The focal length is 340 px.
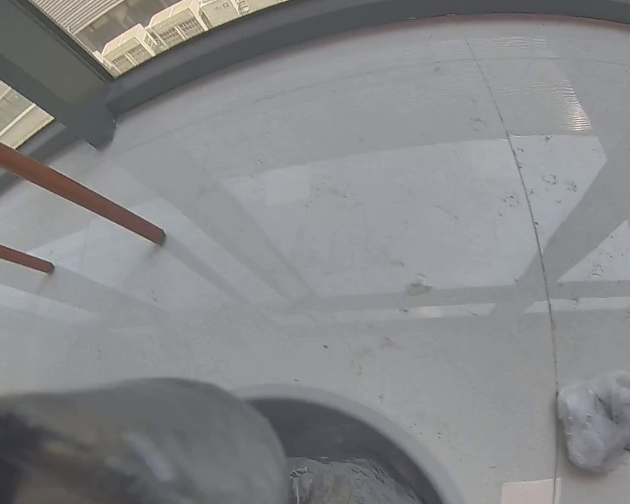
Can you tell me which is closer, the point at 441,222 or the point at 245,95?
the point at 441,222

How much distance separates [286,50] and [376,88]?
23.0 centimetres

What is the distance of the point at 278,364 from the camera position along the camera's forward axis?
42.0 centimetres

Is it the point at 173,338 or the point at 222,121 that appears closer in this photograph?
the point at 173,338

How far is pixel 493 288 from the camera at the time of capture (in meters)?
0.39

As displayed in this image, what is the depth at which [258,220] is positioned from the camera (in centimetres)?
52.0

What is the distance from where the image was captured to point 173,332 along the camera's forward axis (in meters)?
0.48

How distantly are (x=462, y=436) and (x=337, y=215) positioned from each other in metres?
0.33

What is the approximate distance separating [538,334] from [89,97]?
962mm

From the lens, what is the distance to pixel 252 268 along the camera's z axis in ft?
1.60

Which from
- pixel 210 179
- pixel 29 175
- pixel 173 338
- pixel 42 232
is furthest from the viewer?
pixel 42 232

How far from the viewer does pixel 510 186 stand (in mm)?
440

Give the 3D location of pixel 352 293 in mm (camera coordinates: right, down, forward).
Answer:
(48, 51, 434)

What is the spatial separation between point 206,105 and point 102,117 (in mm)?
283

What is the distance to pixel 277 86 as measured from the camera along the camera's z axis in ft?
2.08

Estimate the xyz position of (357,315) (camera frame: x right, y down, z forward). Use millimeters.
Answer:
(54, 78, 421)

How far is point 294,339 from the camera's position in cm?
42.9

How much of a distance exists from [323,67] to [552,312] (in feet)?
1.79

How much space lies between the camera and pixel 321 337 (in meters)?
0.42

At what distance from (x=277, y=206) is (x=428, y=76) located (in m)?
0.34

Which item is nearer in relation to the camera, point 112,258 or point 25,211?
point 112,258

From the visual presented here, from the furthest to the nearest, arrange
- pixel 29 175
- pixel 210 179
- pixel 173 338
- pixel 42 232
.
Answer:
1. pixel 42 232
2. pixel 210 179
3. pixel 173 338
4. pixel 29 175

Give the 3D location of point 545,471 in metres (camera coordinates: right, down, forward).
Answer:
(0.274, 0.223, 0.291)
